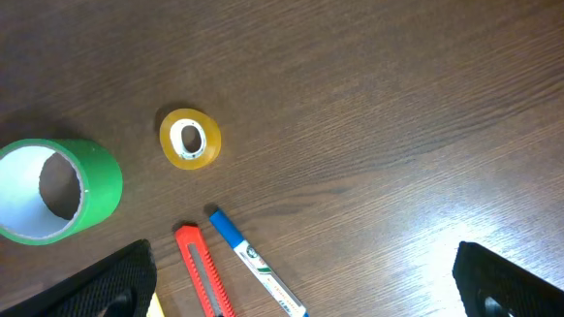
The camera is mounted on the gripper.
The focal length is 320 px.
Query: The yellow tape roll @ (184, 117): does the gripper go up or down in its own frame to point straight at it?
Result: down
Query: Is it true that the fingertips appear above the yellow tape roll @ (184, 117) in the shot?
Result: no
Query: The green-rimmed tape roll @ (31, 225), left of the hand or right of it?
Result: left
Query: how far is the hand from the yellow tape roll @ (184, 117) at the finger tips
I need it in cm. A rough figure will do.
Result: 23 cm
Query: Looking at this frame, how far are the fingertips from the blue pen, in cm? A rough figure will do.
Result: 23 cm
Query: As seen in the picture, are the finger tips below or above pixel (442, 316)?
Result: above
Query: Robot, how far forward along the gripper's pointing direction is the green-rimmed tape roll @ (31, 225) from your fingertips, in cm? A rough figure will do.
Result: 15 cm
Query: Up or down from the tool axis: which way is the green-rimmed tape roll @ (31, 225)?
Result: down
